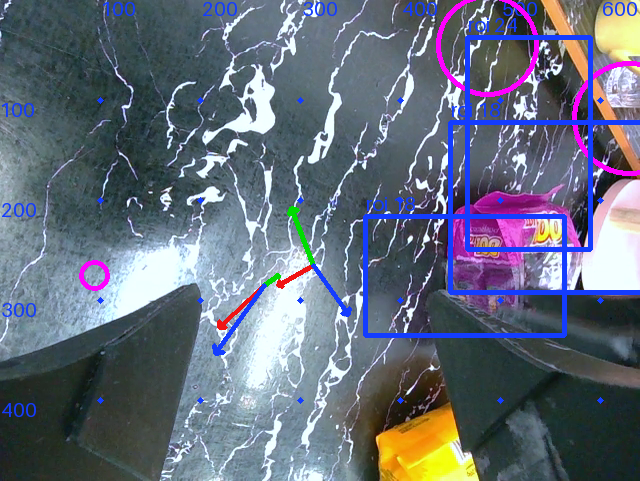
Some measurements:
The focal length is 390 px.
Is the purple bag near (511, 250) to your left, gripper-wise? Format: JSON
{"answer": false}
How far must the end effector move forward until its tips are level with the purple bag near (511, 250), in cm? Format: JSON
{"answer_cm": 12.6}
